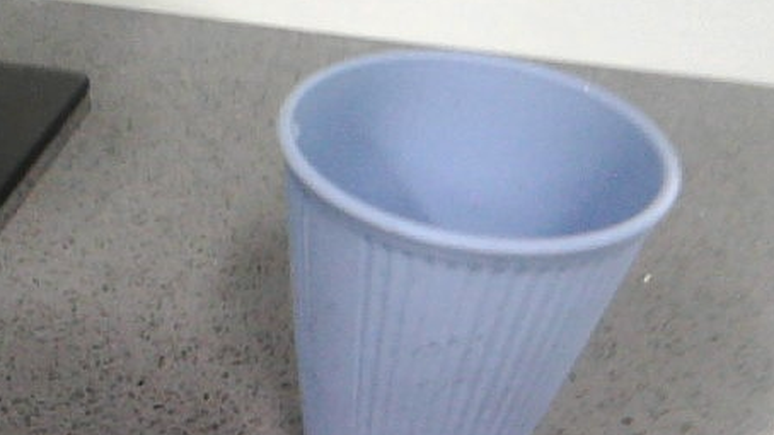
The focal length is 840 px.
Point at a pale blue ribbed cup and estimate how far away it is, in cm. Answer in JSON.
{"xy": [478, 197], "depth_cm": 22.3}
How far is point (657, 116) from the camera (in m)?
0.416
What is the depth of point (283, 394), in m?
0.263
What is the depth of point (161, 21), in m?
0.464
